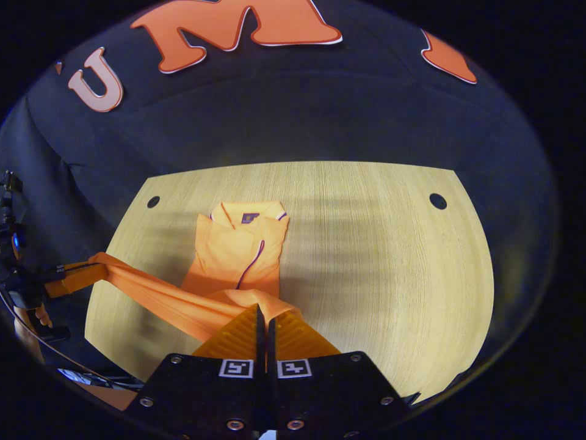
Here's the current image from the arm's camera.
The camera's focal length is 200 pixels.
1. How far from the camera would you say point (201, 230) is in inches? Round it.
16
2. How far from the camera would you say point (307, 137) is in inches? Round it.
17
3. How far from the camera would you say point (129, 103) is in inches? Round it.
11
